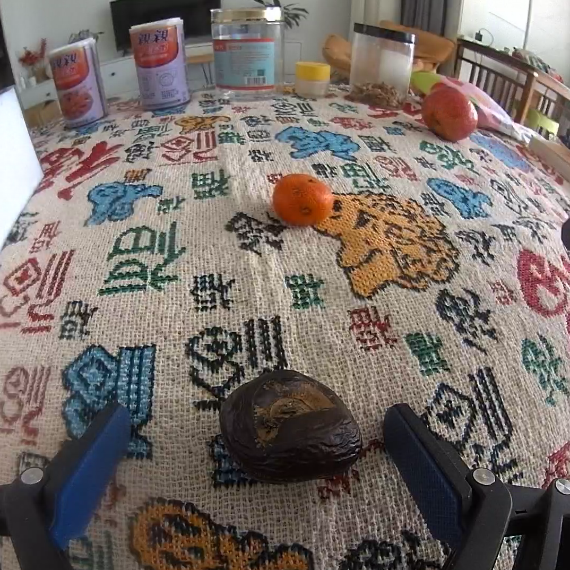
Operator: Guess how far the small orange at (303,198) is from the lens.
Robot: 16 cm
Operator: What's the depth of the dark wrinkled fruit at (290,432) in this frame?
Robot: 8 cm
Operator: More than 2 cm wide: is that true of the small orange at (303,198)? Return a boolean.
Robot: True
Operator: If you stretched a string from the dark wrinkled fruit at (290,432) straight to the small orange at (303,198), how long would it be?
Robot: 12 cm
